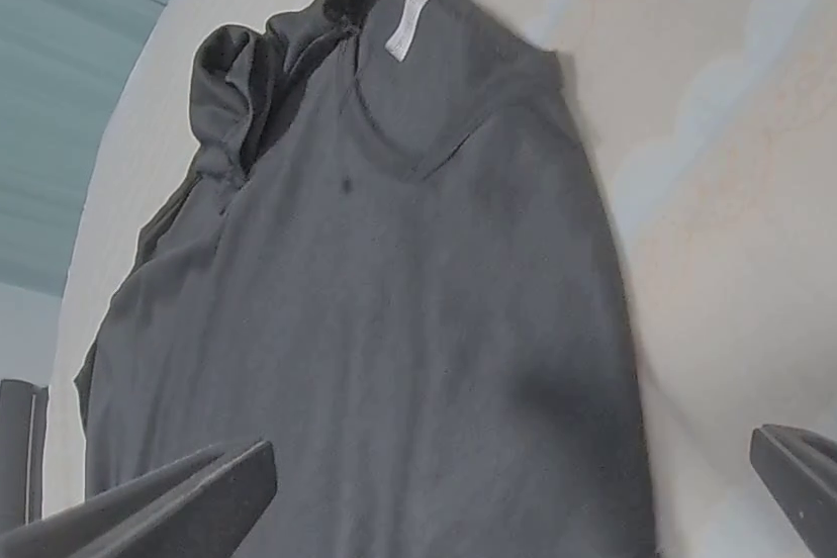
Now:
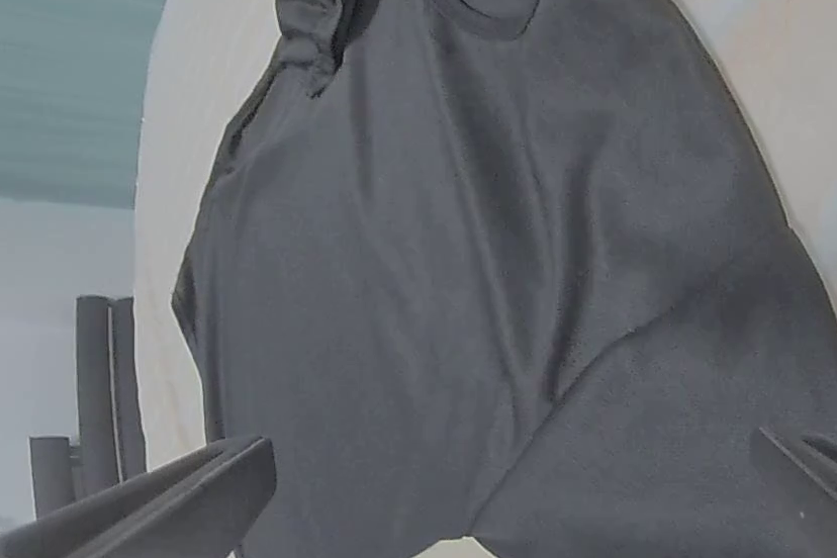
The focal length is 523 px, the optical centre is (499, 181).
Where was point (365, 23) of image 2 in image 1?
[278, 136]
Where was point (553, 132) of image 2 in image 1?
[457, 298]
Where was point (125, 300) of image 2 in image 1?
[44, 392]
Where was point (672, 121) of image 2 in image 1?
[606, 301]
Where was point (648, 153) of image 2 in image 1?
[572, 341]
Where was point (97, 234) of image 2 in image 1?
[26, 317]
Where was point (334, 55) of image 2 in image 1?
[243, 168]
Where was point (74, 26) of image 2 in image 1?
[31, 98]
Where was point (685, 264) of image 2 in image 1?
[615, 503]
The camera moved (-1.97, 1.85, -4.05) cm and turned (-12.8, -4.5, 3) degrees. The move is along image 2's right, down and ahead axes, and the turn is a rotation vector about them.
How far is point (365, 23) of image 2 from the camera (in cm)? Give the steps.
Match in image 1: (278, 136)
Lens distortion: too large to triangulate
Depth by eye ≈ 31.9 cm
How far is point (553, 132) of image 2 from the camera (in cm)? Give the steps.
Match in image 1: (457, 298)
Lens distortion: small
Without the rotation = (457, 298) rotated by (12.8, 4.5, -3) degrees = (502, 180)
Shift in x = 502 − 553 = -51 px
Pixels from centre = 502 − 499 = 3 px
Depth = (focal length × move right − pixels from centre × move ahead) / shift = (523 × (-1.97) − 3 × (-4.05)) / (-51) = (-1030.31 − (-12.15)) / (-51) = -1018.16 / (-51) = 20.0 cm
